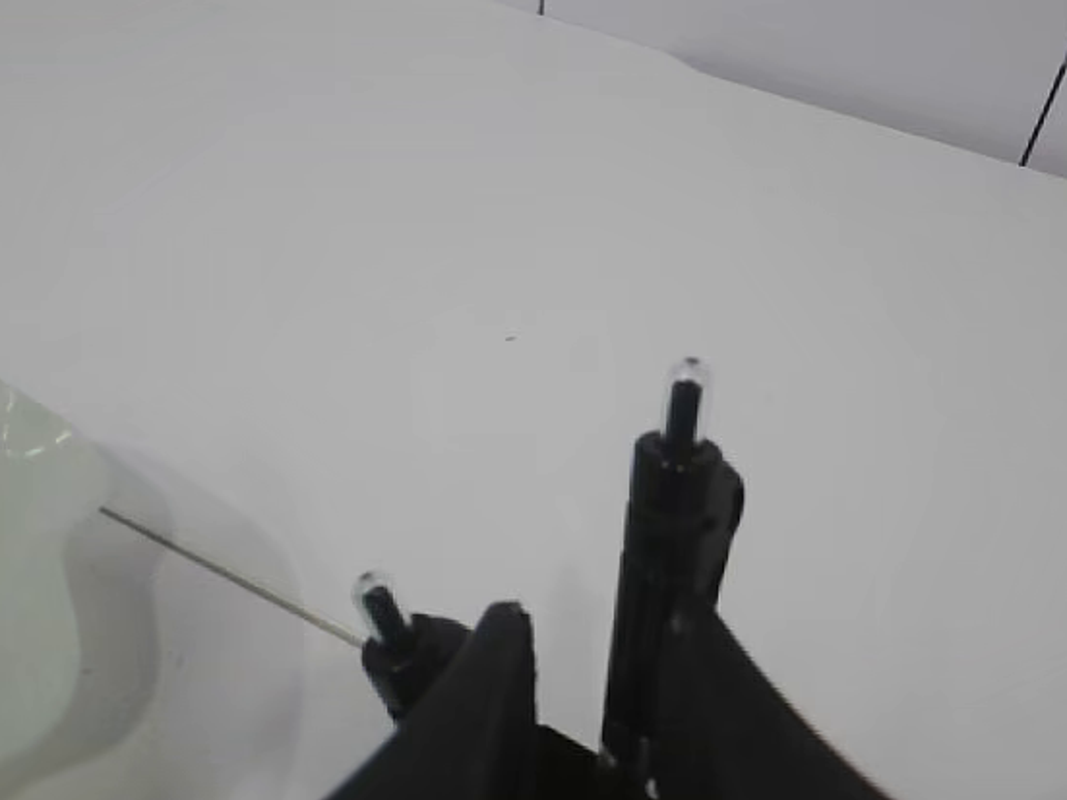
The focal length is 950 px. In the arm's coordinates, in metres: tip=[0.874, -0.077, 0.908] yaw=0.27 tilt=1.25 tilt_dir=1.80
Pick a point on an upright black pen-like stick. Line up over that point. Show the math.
Upright black pen-like stick: pixel (672, 506)
Where the gripper would land: (560, 758)
Gap right in the picture ≈ 0.007 m
Gap up in the picture ≈ 0.007 m
Picture right, in the arm's axes = (cos(yaw), sin(yaw)) = (cos(0.27), sin(0.27)) = (0.964, 0.267)
Picture up, in the arm's axes = (-sin(yaw), cos(yaw)) = (-0.267, 0.964)
Move = gap right * picture right + gap up * picture up = 0.007 * (0.964, 0.267) + 0.007 * (-0.267, 0.964) = (0.005, 0.009) m
New position = tip + move = (0.874, -0.077) + (0.005, 0.009) = (0.879, -0.068) m
Length of the move = sqrt(0.005^2 + 0.009^2) = 0.010 m
Lined up already (within 0.02 m)? 0.010 < 0.02, so yes
